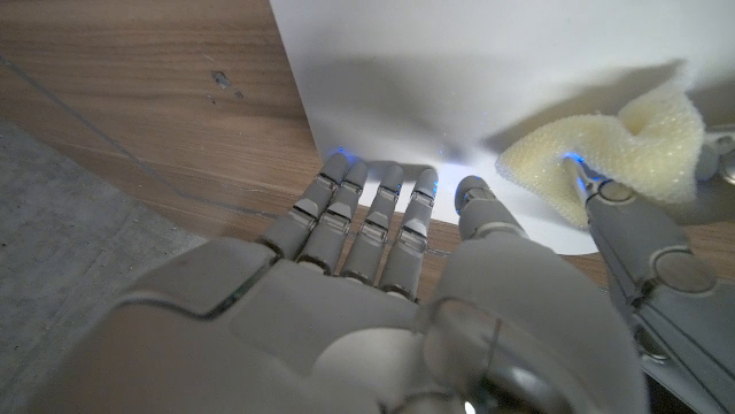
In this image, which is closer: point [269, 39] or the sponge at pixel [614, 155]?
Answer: the sponge at pixel [614, 155]
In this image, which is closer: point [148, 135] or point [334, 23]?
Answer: point [334, 23]
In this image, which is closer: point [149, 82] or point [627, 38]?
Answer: point [627, 38]
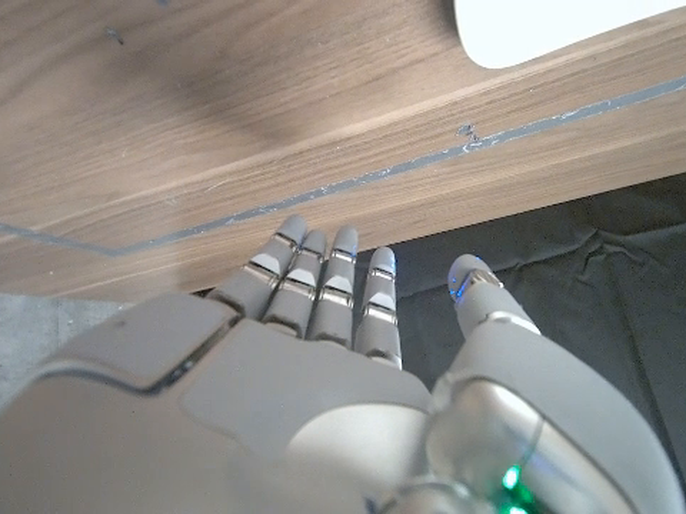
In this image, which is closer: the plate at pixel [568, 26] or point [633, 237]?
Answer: the plate at pixel [568, 26]
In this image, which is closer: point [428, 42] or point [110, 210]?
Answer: point [428, 42]
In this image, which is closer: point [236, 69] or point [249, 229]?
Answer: point [236, 69]
